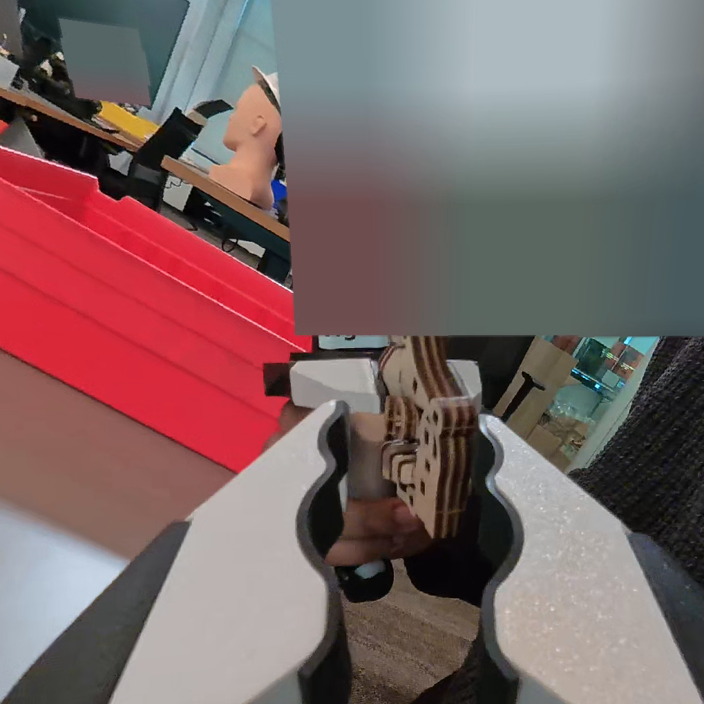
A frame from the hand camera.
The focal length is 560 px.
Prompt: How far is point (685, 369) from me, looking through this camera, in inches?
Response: 9.3 inches

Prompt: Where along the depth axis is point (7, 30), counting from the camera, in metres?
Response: 3.596 metres

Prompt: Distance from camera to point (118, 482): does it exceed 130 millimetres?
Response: yes

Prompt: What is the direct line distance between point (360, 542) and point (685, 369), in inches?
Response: 6.6 inches

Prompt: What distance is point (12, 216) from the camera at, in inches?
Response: 15.0 inches

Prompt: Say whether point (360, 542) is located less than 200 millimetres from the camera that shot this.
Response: no

